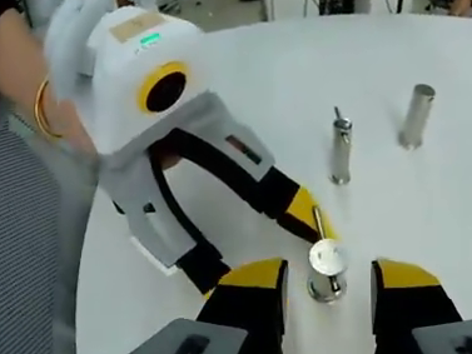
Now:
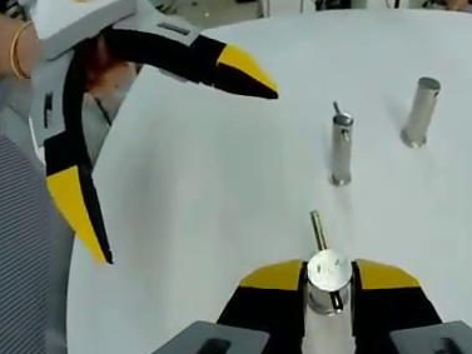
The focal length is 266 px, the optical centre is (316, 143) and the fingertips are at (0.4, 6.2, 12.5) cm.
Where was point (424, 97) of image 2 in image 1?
[419, 102]
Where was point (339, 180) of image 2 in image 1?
[339, 179]
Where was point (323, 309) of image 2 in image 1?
[323, 297]
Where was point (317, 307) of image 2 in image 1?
[317, 295]
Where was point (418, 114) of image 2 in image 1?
[414, 118]
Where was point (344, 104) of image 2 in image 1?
[345, 108]
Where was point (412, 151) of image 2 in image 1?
[408, 153]
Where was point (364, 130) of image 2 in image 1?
[364, 132]
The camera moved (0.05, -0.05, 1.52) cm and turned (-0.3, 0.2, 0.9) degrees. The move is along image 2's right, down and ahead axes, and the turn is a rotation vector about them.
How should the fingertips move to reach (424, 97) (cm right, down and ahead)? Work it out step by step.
Match in image 1: (419, 102)
Lens distortion: small
With the camera's turn undone = (419, 102) rotated by (0.3, -0.2, -0.9) degrees = (417, 99)
Disparity in x = 417 - 424 = -7 px, too small to triangulate
Depth ≈ 19.9 cm
Right of the camera ≈ 8.7 cm
Down from the camera ≈ -3.8 cm
Offset = (right, down, depth) - fingertips = (8.7, -3.8, 19.9) - (0.4, 6.2, 12.5) = (8.3, -10.0, 7.4) cm
Between the fingers? no
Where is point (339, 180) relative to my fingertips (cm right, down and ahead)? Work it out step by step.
Match in image 1: (339, 179)
Lens distortion: small
With the camera's turn undone = (339, 179) rotated by (0.3, -0.2, -0.9) degrees = (339, 177)
Disparity in y = 177 - 180 = -3 px, too small to triangulate
Depth ≈ 20.4 cm
Right of the camera = (x - centre x) × depth / focal length = (339 - 316) × 20.4 / 266 = 1.8 cm
Down from the camera = (y - centre y) × depth / focal length = (180 - 143) × 20.4 / 266 = 2.8 cm
Offset = (right, down, depth) - fingertips = (1.8, 2.8, 20.4) - (0.4, 6.2, 12.5) = (1.4, -3.4, 7.9) cm
Between the fingers? no
